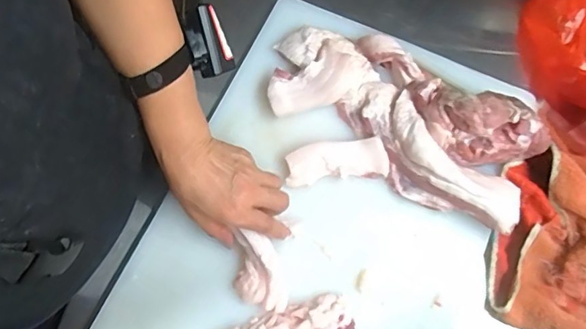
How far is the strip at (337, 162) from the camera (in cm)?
54.3
